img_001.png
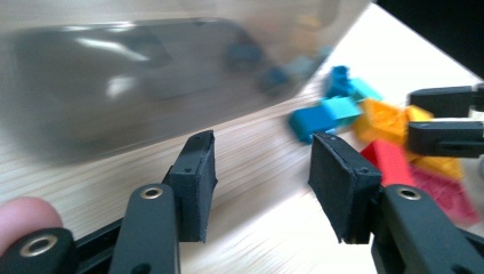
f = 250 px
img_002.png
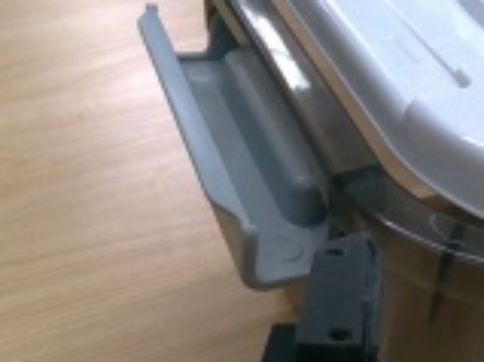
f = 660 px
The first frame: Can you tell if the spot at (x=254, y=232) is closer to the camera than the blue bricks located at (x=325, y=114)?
yes
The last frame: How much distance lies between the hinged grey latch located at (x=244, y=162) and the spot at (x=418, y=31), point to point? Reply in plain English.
Roughly 2.2 inches.
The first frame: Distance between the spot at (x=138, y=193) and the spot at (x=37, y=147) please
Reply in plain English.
Looks like 3.8 inches.
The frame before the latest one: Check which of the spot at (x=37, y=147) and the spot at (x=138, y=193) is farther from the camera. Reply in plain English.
The spot at (x=37, y=147) is the more distant one.
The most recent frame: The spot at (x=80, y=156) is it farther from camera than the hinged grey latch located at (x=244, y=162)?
yes
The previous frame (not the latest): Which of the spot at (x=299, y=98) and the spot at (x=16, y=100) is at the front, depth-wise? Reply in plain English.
That's the spot at (x=16, y=100).
